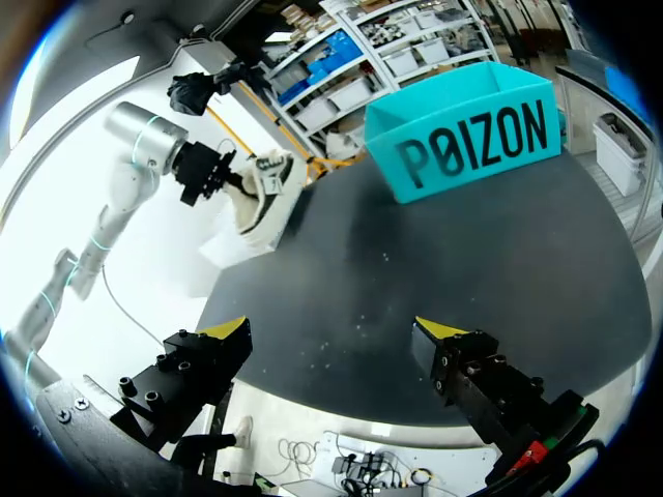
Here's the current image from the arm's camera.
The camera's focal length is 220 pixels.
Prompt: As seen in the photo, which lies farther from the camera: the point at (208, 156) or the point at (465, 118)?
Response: point at (208, 156)

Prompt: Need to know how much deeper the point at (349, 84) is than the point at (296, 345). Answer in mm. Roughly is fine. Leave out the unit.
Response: 1324

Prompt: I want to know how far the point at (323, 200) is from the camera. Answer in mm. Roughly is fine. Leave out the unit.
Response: 651

